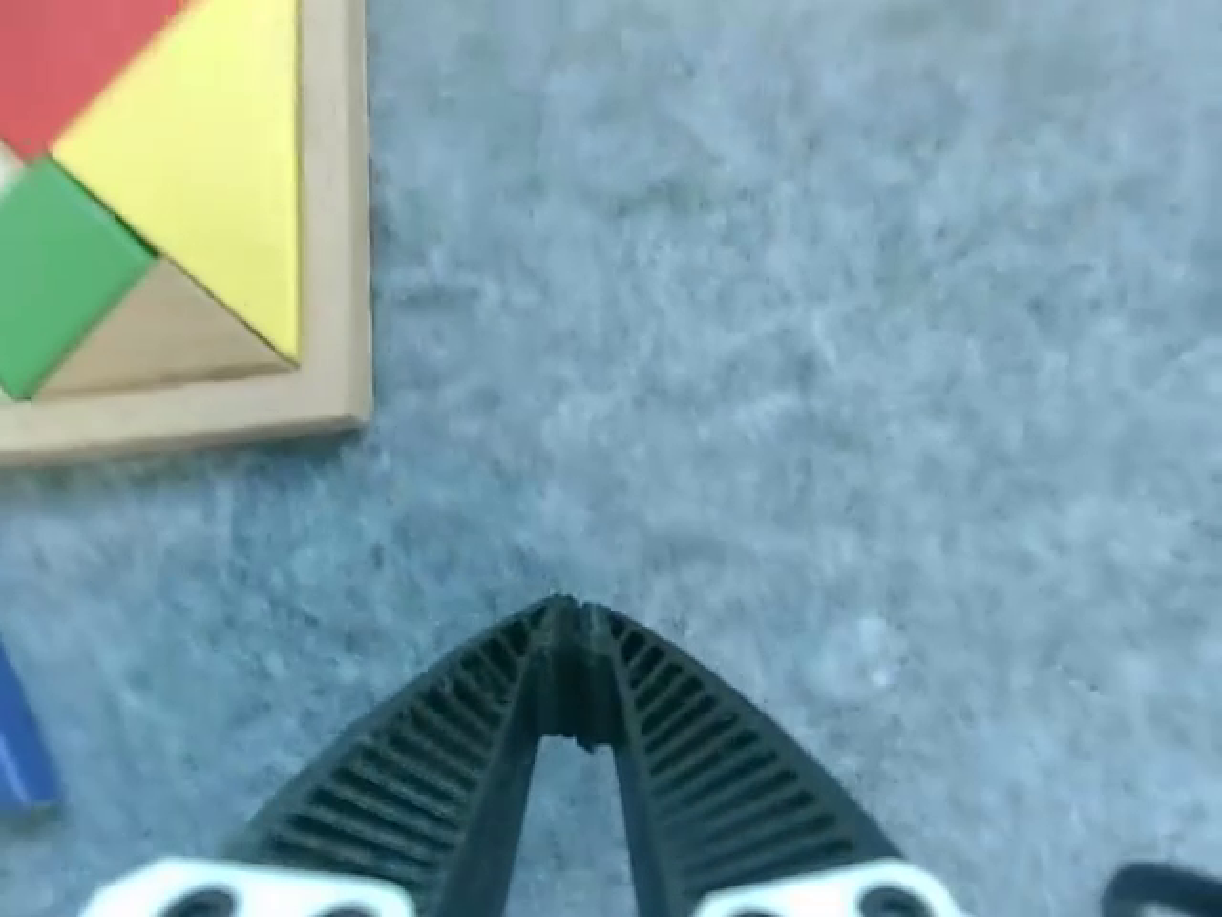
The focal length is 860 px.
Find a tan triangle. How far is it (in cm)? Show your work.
Pixel: (167, 335)
Edge pixels: (151, 269), (164, 385)
Apparent size = √((164 − 151)² + (385 − 269)²) = 117 px
Real size ≈ 2.2 cm
Depth = focal length × real size ÷ apparent size = 860 × 2.2 ÷ 117 = 16.2 cm
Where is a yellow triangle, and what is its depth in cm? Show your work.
Pixel: (184, 148)
Edge pixels: (79, 180), (299, 179)
Apparent size = √((299 − 79)² + (180 − 179)²) = 220 px
Real size ≈ 4.2 cm
Depth = focal length × real size ÷ apparent size = 860 × 4.2 ÷ 220 = 16.4 cm
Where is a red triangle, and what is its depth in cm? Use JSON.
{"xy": [65, 48], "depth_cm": 16.8}
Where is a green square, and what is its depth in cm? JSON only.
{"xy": [69, 258], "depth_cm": 15.7}
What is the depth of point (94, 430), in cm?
15.0
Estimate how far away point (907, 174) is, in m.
0.154
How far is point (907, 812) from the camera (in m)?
0.132
